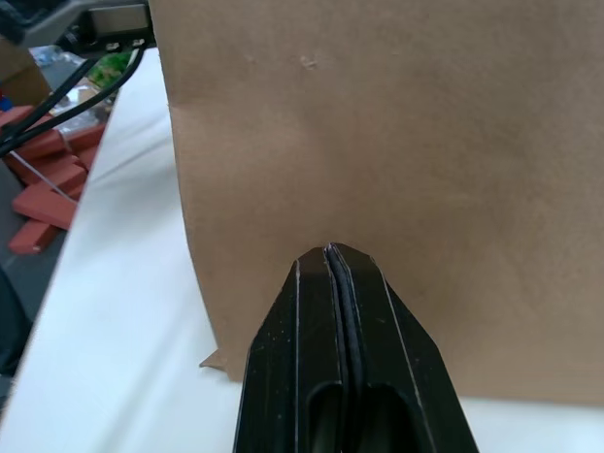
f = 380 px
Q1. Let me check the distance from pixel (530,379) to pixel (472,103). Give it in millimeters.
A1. Roughly 83 millimeters.

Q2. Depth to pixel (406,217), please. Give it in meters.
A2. Roughly 0.092 meters.

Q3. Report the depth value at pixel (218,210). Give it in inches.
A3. Roughly 4.0 inches.

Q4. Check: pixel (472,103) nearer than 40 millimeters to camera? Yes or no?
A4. No.

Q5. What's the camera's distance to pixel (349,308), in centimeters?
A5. Roughly 6.6 centimeters.

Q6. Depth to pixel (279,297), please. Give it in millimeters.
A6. Roughly 79 millimeters.

